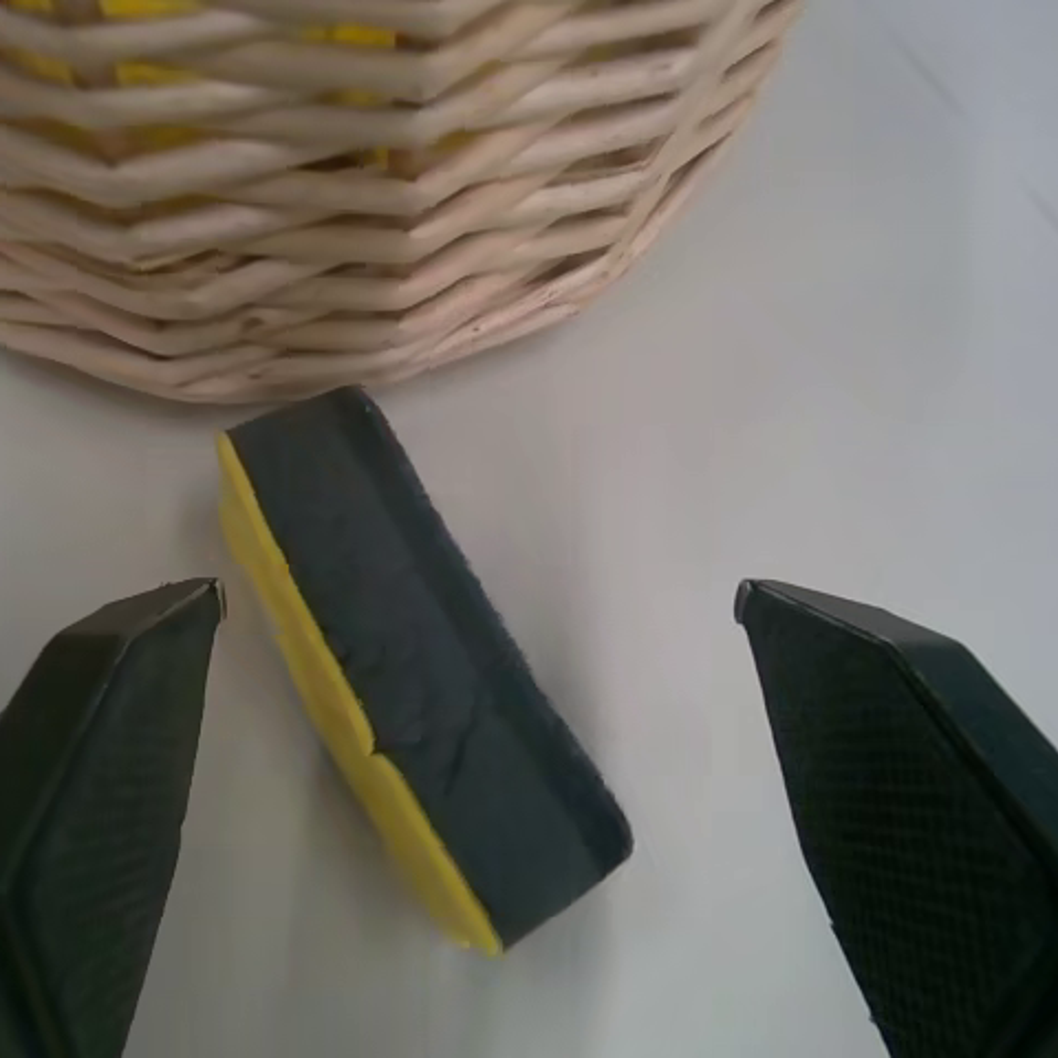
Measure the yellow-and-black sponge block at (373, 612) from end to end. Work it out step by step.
True size ~ 7.5 cm
Endpoints: (257, 419), (555, 913)
Apparent size = sqrt((555 - 257)**2 + (913 - 419)**2) = 577 px
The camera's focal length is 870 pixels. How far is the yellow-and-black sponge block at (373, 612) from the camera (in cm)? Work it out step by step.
Depth = focal length * true size / apparent size = 870 * 7.5 / 577 = 11.3 cm
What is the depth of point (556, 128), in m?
0.11
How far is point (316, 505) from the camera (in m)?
0.12
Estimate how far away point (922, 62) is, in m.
0.22
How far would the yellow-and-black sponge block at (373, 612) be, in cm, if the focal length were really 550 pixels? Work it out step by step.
Depth = focal length * true size / apparent size = 550 * 7.5 / 577 = 7.1 cm
